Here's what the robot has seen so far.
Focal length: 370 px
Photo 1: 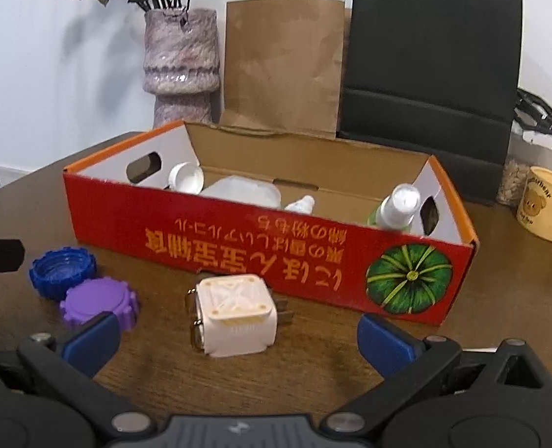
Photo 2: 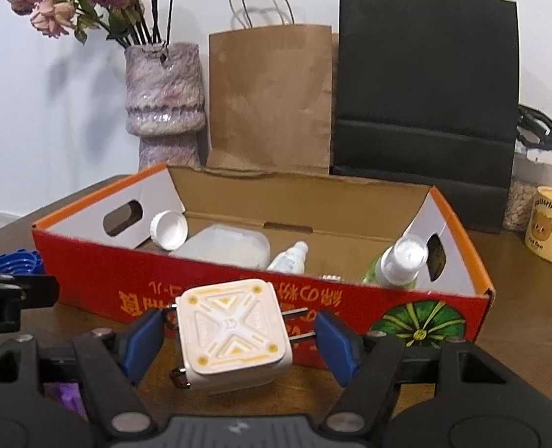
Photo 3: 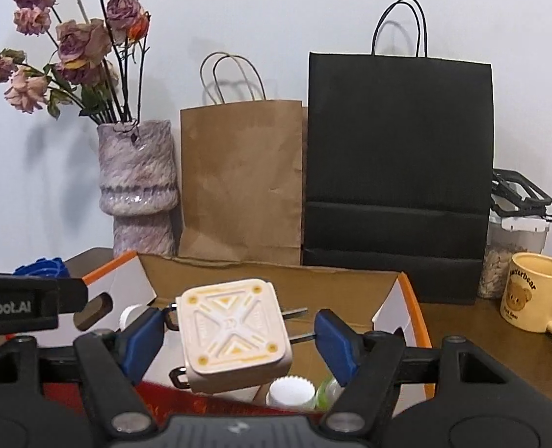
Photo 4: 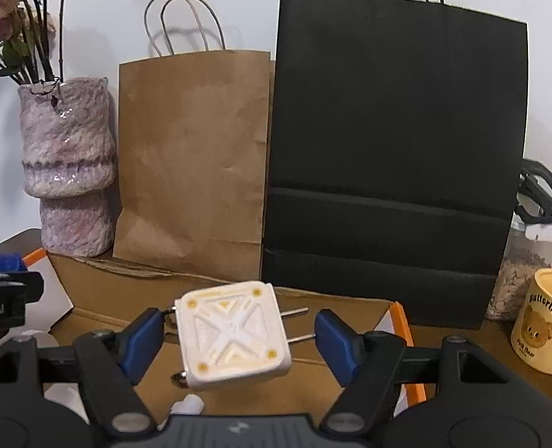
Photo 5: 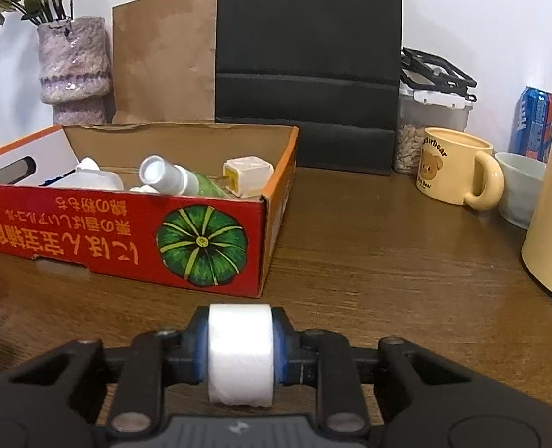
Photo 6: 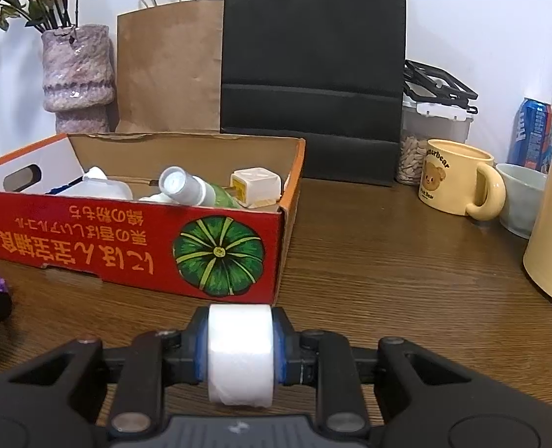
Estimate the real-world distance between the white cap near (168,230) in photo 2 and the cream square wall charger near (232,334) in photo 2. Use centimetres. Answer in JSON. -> {"value_cm": 26.6}
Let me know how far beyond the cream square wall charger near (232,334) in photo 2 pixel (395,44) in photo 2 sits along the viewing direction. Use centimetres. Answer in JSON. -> {"value_cm": 29.2}
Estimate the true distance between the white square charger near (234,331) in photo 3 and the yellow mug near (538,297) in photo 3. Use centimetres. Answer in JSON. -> {"value_cm": 41.6}
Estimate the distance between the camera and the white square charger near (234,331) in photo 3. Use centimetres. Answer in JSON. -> {"value_cm": 12.9}
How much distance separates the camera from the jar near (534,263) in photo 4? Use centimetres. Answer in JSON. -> {"value_cm": 33.8}
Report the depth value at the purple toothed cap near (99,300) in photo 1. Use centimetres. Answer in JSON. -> {"value_cm": 21.7}
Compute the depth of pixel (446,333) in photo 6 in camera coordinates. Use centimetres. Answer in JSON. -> {"value_cm": 22.7}
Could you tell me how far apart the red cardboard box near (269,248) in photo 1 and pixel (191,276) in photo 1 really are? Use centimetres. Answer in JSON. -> {"value_cm": 7.2}
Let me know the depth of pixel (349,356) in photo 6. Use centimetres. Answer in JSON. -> {"value_cm": 8.4}
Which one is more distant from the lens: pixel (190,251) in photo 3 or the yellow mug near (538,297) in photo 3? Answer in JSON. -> {"value": "pixel (190,251) in photo 3"}
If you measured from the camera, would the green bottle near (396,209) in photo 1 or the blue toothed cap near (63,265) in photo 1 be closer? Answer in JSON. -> {"value": "green bottle"}
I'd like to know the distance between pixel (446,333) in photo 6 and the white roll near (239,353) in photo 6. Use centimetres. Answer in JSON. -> {"value_cm": 18.7}
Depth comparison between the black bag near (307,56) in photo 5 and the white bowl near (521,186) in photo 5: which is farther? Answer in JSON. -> {"value": "black bag"}
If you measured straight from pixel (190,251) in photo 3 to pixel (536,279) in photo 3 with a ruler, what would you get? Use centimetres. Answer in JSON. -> {"value_cm": 51.7}
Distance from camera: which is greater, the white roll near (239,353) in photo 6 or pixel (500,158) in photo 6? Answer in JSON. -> {"value": "pixel (500,158) in photo 6"}
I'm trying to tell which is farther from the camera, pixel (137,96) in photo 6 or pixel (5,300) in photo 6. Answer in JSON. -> {"value": "pixel (137,96) in photo 6"}
